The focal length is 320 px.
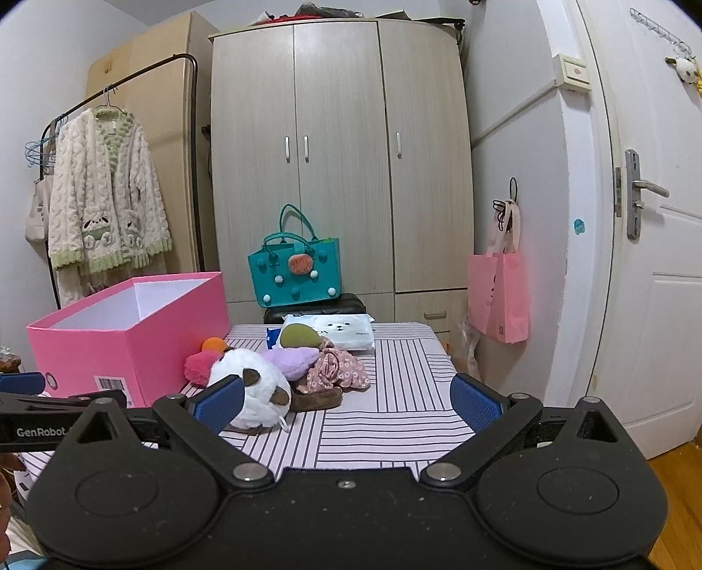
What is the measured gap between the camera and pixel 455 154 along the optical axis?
118.7cm

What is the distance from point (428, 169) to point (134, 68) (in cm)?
158.1

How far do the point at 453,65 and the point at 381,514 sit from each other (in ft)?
5.06

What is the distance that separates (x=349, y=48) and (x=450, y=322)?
1267 millimetres

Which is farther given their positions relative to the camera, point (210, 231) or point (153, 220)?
point (210, 231)

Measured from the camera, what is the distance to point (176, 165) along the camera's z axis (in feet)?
4.05

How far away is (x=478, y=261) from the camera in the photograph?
106.5 centimetres

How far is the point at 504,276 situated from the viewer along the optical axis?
86.2 centimetres

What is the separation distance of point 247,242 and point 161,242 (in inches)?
15.00

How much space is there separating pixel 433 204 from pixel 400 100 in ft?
1.50

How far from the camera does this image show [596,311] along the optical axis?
2.171ft

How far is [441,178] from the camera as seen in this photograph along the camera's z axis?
1.22 metres

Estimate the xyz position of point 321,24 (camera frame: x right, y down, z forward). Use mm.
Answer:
(-102, -1182, 996)

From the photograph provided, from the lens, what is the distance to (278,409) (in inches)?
11.51

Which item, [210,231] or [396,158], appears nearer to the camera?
[396,158]

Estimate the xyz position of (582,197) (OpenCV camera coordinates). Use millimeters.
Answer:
(566, -256, 597)

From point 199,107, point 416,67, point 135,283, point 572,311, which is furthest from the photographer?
point 199,107

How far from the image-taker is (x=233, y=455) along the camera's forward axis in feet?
0.20

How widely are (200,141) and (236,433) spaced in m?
1.50

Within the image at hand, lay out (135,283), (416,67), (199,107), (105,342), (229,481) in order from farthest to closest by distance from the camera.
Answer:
(199,107) > (416,67) > (135,283) > (105,342) > (229,481)

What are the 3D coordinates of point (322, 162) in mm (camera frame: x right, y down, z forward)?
(-88, -551, 1180)

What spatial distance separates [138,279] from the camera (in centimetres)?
54.2

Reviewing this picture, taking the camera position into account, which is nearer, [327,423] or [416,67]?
[327,423]
